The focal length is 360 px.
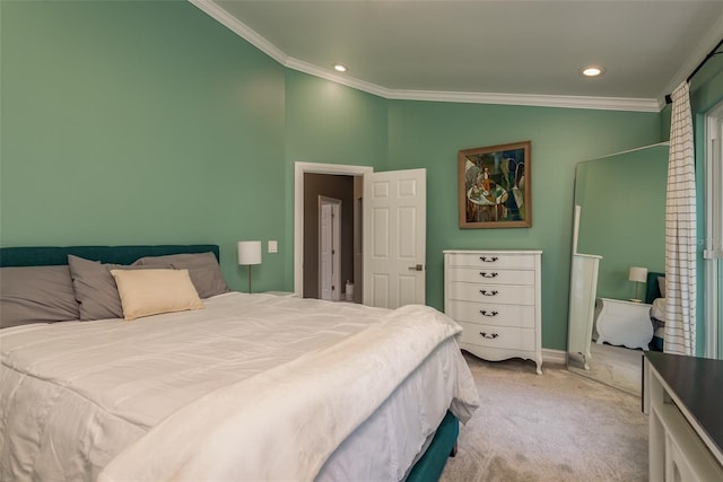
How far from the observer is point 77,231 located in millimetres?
2059

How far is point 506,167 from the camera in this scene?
3.73m

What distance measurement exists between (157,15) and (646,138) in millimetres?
4249

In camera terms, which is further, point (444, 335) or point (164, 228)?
point (164, 228)

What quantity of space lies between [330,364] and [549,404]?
2.29 metres

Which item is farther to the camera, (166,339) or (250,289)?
(250,289)

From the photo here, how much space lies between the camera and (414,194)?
3.76 meters

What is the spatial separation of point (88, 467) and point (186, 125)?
2.37 m

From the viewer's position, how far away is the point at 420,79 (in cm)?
367

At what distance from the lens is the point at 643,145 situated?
3.39m

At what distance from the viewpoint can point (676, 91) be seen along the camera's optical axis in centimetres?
255

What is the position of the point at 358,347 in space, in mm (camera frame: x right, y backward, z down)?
(-10, -1238, 366)

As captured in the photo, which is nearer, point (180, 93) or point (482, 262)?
point (180, 93)

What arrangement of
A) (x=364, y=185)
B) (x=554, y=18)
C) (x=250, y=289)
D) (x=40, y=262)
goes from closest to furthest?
(x=40, y=262) < (x=554, y=18) < (x=250, y=289) < (x=364, y=185)

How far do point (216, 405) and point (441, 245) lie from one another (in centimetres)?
346

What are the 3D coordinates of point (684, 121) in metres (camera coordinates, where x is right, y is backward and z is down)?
(2.20, -2.46, -0.82)

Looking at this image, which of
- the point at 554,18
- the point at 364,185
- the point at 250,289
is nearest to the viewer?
the point at 554,18

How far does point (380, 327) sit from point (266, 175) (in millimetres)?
2300

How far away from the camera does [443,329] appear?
67.3 inches

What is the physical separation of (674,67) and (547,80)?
2.94 ft

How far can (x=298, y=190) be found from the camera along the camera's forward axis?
3633mm

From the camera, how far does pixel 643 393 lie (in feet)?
5.57

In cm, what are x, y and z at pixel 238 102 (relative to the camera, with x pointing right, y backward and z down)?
(-105, -308, -119)
